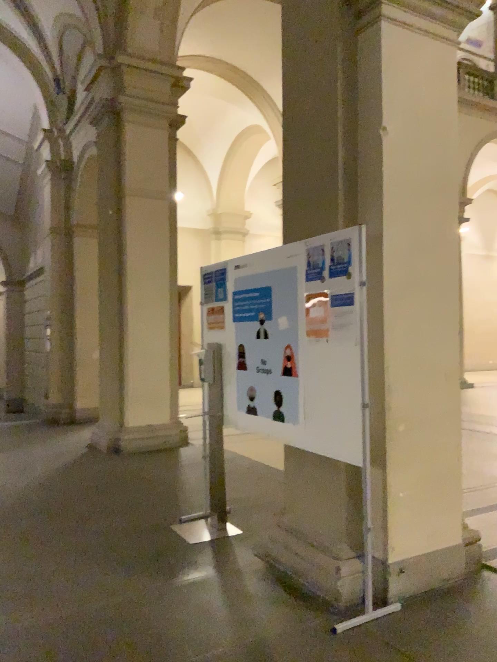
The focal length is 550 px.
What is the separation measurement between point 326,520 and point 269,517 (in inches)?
46.3

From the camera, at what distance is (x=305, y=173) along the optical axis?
125 inches

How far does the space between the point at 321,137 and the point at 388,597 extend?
2.48m

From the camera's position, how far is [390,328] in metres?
2.90

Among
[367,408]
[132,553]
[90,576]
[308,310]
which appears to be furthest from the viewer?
[132,553]

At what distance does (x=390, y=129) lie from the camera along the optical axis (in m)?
2.93

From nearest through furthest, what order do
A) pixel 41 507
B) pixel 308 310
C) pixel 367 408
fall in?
pixel 367 408 < pixel 308 310 < pixel 41 507

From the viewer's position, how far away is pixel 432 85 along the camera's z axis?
3.10 m

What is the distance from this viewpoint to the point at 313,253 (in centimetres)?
298

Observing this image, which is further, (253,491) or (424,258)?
(253,491)

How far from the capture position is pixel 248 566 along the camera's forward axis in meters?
3.29

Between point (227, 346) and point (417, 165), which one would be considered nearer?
point (417, 165)

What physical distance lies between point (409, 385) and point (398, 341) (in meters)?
0.25

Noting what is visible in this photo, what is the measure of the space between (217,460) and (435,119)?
2608 millimetres

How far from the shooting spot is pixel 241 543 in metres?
3.63

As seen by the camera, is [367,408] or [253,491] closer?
[367,408]

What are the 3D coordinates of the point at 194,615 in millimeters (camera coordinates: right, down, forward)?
(-263, 1441, 2727)

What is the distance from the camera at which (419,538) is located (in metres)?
2.98

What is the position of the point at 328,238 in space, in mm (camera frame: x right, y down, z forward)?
(429, -454, 2918)

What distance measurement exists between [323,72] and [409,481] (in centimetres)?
228

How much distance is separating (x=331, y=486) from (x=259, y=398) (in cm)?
76

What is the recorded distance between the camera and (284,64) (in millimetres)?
3352

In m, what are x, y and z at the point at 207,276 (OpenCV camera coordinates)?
(-0.30, -0.35, 4.07)
